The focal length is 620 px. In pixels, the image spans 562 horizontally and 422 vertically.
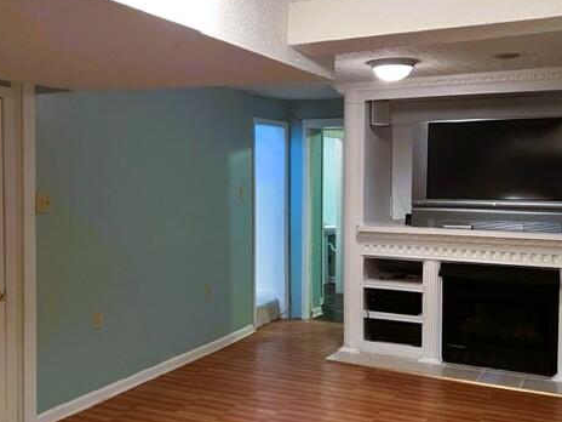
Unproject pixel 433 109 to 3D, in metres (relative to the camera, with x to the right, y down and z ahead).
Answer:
(1.29, -0.86, 5.26)

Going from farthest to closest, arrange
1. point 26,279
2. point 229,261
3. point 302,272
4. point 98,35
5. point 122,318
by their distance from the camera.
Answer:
point 302,272 > point 229,261 > point 122,318 > point 26,279 > point 98,35

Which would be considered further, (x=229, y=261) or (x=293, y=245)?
(x=293, y=245)

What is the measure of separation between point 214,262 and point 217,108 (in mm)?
1371

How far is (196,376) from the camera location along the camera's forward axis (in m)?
4.75

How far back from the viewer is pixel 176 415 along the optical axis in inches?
155

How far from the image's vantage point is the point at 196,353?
17.2 ft

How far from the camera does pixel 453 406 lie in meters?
4.10

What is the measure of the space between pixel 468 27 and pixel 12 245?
2.68 metres

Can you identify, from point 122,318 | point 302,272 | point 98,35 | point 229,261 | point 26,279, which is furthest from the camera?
point 302,272

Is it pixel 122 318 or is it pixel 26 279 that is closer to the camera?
pixel 26 279

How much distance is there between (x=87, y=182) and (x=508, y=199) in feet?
10.2

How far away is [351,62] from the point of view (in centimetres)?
419

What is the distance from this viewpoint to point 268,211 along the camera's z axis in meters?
6.81

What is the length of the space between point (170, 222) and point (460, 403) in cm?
253

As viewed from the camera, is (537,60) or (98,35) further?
(537,60)

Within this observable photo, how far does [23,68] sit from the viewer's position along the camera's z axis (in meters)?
2.85

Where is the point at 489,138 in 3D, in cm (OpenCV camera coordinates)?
(163, -56, 484)

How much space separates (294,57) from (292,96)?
145 inches

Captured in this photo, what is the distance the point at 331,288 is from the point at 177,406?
458cm

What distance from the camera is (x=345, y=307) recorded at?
5375 millimetres

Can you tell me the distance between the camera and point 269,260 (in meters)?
6.89

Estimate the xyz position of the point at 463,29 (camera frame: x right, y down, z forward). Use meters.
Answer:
(0.70, -0.69, 2.38)
